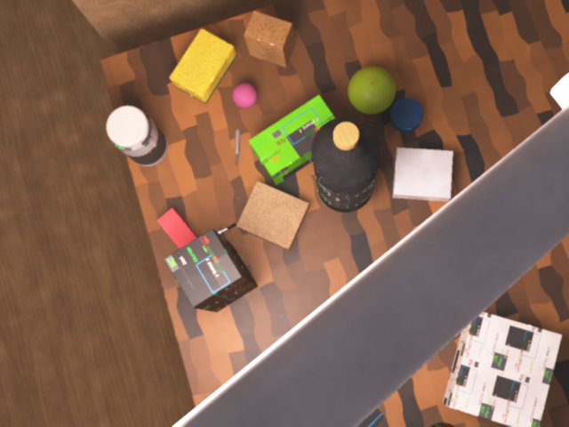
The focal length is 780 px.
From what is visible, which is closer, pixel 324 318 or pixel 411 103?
pixel 324 318

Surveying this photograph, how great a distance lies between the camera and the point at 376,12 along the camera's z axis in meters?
1.265

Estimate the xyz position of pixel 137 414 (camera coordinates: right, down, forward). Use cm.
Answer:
(-37.4, 51.0, 199.7)

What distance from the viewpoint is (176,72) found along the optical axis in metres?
1.232

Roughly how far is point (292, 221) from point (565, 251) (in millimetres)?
414

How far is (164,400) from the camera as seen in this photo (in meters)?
1.997

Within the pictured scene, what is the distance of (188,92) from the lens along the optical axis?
1.258 meters

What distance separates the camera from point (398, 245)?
525mm

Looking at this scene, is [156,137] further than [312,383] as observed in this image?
Yes

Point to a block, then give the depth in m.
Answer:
[177, 228], 1.198 m

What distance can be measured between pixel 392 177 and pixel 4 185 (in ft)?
4.225

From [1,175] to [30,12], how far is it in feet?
1.536

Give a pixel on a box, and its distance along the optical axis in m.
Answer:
(502, 371), 1.088 m

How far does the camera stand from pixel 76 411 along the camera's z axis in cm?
200.9

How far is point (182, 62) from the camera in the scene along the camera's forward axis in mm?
1233

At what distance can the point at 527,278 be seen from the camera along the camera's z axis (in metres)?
1.182

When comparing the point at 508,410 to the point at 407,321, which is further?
the point at 508,410

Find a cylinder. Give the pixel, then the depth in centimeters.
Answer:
(406, 115), 121.4 centimeters

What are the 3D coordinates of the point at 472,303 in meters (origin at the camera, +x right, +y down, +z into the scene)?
(0.121, 0.058, 0.504)

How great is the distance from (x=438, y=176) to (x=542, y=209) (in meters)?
0.663
